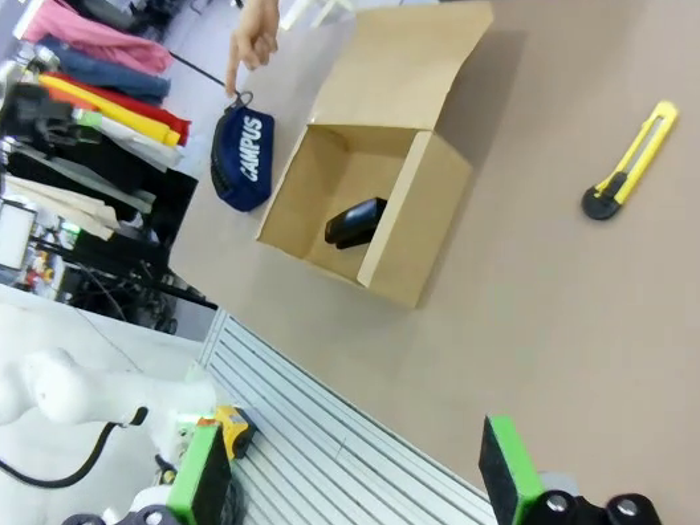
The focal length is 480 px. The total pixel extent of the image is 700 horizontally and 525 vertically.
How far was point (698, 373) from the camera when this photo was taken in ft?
1.021

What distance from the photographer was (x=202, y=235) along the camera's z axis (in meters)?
0.981

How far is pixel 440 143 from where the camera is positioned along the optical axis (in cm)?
50.2

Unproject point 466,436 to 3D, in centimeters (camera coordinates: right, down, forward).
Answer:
(11.5, 17.1, 44.5)

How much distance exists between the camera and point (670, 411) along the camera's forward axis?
318 mm

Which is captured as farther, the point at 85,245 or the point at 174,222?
the point at 85,245

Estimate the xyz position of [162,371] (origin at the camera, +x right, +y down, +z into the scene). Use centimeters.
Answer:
(-85.1, 48.7, 202.8)

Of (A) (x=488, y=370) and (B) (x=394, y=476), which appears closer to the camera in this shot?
(A) (x=488, y=370)

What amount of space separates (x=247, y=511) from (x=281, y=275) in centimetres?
47.2

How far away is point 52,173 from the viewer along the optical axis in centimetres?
171.4

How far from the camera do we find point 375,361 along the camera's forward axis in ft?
1.827

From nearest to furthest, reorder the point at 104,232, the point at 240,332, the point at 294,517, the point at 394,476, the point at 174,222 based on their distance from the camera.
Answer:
the point at 394,476 → the point at 294,517 → the point at 240,332 → the point at 104,232 → the point at 174,222

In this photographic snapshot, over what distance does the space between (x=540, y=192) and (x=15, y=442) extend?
216.8 cm

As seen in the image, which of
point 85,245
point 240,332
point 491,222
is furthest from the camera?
point 85,245

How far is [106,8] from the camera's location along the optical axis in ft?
5.619

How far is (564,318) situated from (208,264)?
0.696m

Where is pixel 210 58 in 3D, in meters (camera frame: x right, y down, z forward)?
(-1.301, -1.926, 4.126)

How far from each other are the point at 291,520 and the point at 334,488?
4.80 inches

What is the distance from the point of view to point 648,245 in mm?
375

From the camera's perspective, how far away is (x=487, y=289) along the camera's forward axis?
1.587 ft

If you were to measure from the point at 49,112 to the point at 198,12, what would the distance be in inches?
222.18

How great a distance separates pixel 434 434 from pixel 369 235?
26.2cm

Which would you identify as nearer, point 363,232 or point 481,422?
point 481,422
